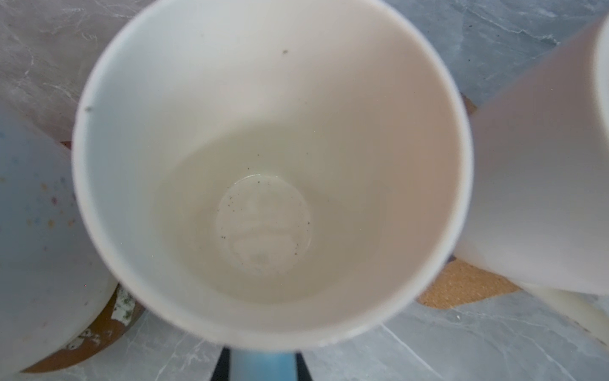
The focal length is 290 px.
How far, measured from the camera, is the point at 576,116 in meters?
0.083

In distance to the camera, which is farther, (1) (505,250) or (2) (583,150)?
(1) (505,250)

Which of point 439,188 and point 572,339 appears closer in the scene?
point 439,188

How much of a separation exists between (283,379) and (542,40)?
285 mm

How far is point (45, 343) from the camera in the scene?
0.082 meters

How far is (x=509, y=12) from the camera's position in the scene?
24.0 centimetres

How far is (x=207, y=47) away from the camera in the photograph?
0.073 m

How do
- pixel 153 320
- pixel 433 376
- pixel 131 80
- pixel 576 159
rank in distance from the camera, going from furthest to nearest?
pixel 433 376 → pixel 153 320 → pixel 576 159 → pixel 131 80

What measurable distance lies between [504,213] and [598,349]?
14.3 cm

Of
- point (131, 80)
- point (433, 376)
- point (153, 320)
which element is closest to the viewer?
point (131, 80)

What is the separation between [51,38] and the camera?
0.167m

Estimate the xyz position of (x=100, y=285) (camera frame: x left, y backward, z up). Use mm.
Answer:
(82, -104, -36)

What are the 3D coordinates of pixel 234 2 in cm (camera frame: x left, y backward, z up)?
(1.8, -6.8, 4.3)

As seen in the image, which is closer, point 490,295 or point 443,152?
point 443,152

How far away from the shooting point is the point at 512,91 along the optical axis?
0.109m

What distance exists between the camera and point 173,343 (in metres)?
0.142

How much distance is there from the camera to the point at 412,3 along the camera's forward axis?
22.7 centimetres

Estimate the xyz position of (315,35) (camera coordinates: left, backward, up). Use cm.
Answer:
(-0.2, -7.6, 3.8)

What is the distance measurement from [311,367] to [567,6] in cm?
30.9

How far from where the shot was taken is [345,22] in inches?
2.85

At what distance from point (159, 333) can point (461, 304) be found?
167 mm

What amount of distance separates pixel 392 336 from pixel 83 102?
0.172 meters

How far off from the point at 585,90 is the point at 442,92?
41mm
